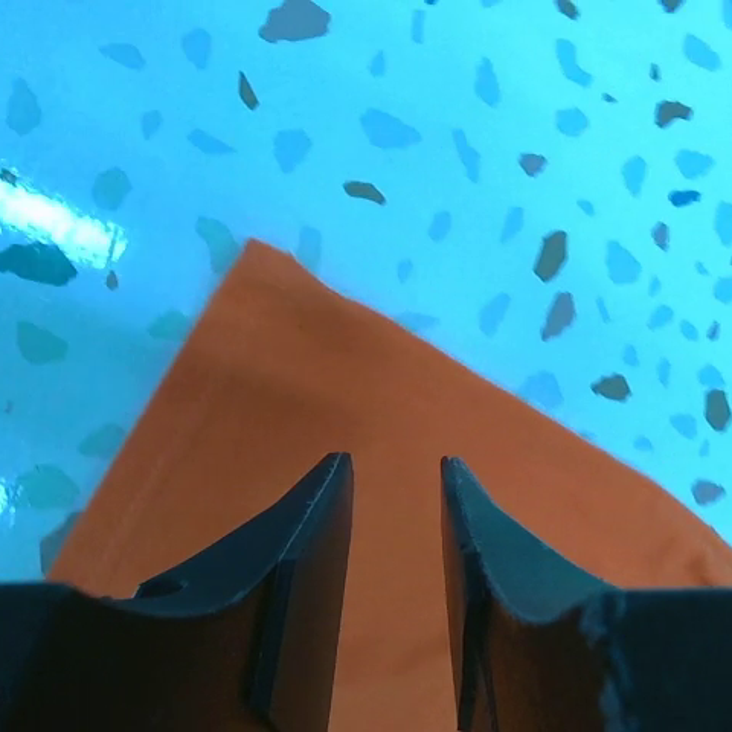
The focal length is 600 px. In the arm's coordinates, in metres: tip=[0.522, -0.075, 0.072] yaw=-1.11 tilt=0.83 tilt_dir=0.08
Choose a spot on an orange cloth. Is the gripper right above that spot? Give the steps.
Orange cloth: pixel (290, 374)
Where the gripper would land: (338, 431)
Error right in the image ≈ -0.016 m
Error up in the image ≈ 0.020 m
Image right, in the arm's axes = (cos(yaw), sin(yaw)) = (cos(-1.11), sin(-1.11)) = (0.445, -0.896)
Image up, in the arm's axes = (-sin(yaw), cos(yaw)) = (0.896, 0.445)
Move = error right × image right + error up × image up = -0.016 × (0.445, -0.896) + 0.020 × (0.896, 0.445) = (0.011, 0.023) m
Target = tip + move = (0.522, -0.075) + (0.011, 0.023) = (0.533, -0.052) m
Distance to move = √(0.011² + 0.023²) = 0.025 m
Lined up (within 0.02 m)? 0.025 ≥ 0.02, so no
